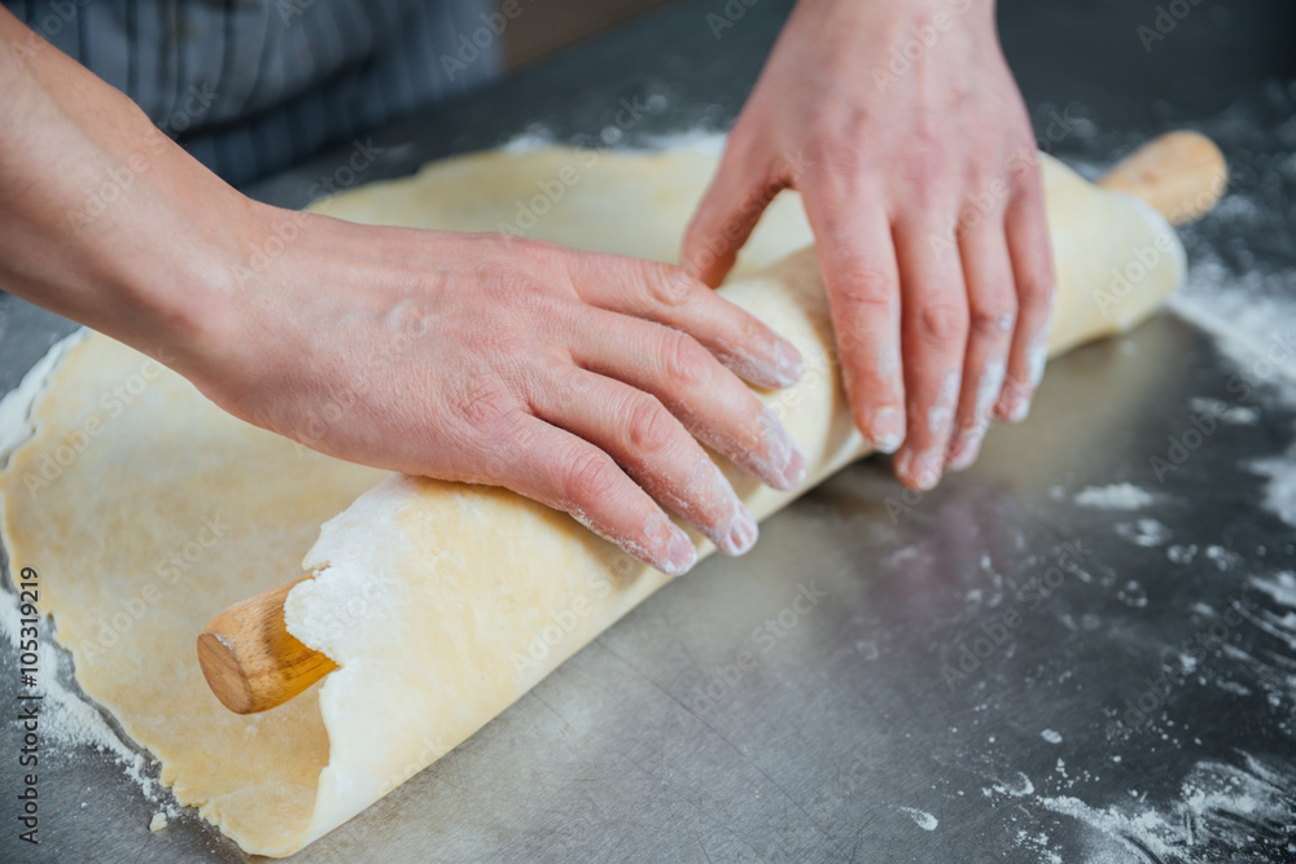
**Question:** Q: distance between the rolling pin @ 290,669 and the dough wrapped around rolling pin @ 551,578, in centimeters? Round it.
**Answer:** approx. 9 centimeters

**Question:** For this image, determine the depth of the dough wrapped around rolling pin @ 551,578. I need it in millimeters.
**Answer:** approx. 481 millimeters

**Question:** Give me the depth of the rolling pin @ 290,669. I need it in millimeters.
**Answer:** approx. 438 millimeters

